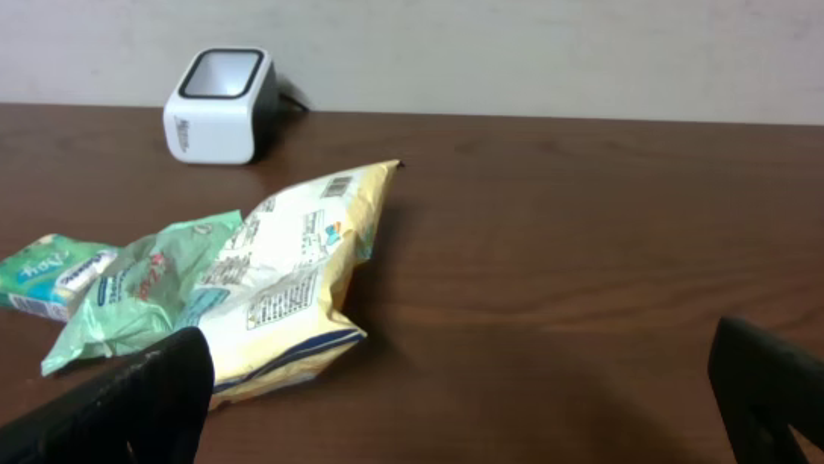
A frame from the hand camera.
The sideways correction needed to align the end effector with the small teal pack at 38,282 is 0.260 m to the left.
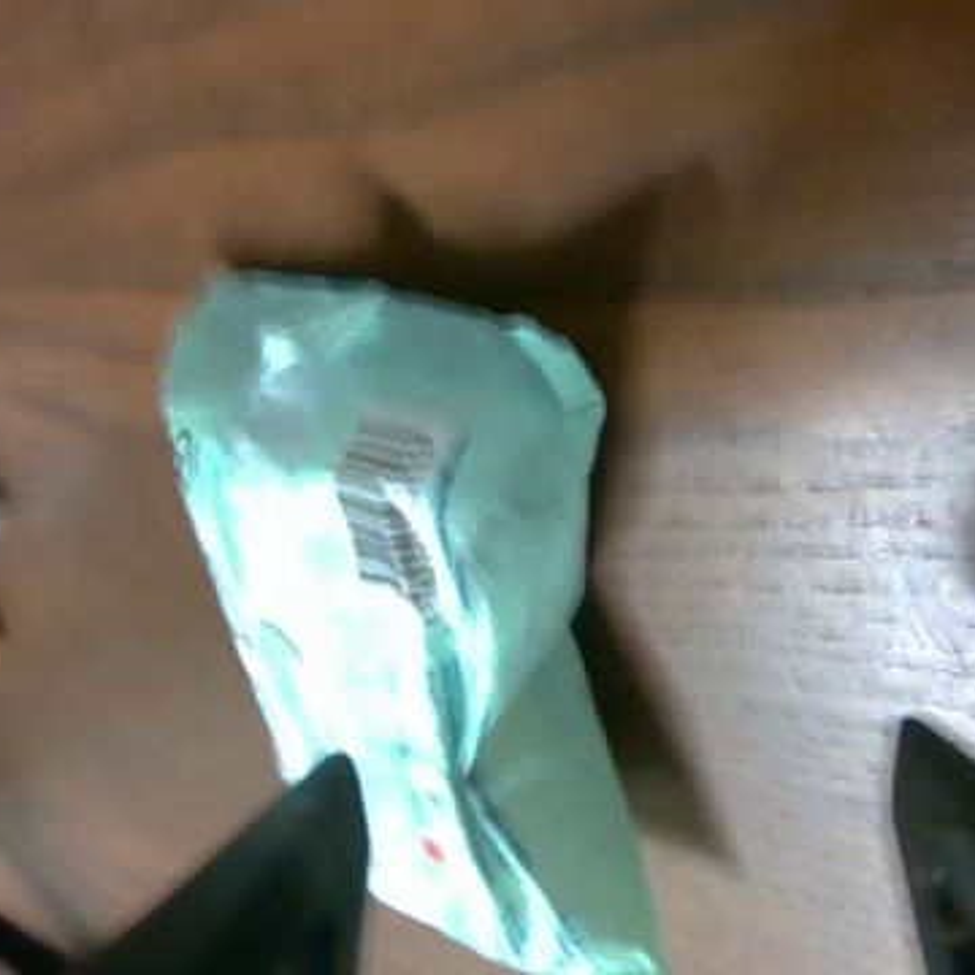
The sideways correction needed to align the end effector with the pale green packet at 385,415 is 0.024 m to the left.
